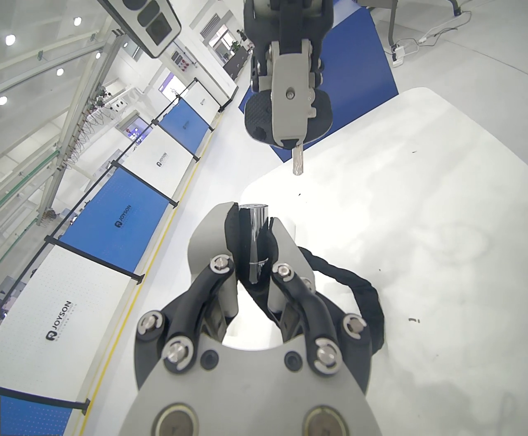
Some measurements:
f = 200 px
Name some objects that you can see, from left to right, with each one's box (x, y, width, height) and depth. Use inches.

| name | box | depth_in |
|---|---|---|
| blue partition panel | [61, 168, 107, 104] | 106.6 |
| white partition panel | [124, 127, 68, 70] | 143.5 |
| blue partition panel | [159, 99, 51, 56] | 174.5 |
| white partition panel | [184, 82, 36, 43] | 201.8 |
| blue partition panel | [272, 7, 126, 154] | 19.8 |
| white power strip | [392, 46, 13, 22] | 60.3 |

